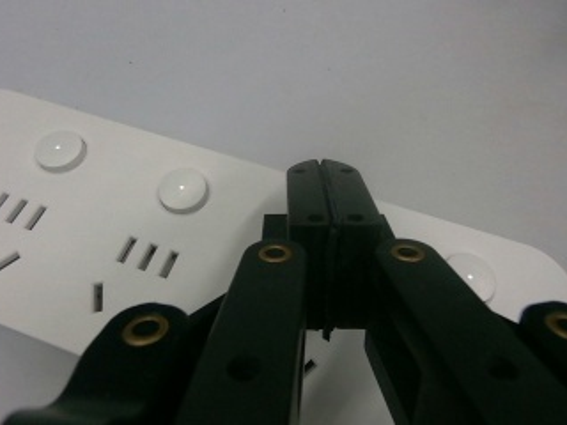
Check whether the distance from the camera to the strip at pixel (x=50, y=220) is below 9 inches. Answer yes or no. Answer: Yes
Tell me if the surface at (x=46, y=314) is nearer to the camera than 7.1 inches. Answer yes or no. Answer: Yes
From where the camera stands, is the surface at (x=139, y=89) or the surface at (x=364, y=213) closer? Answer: The surface at (x=364, y=213)
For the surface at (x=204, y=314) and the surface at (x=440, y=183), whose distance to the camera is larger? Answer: The surface at (x=440, y=183)
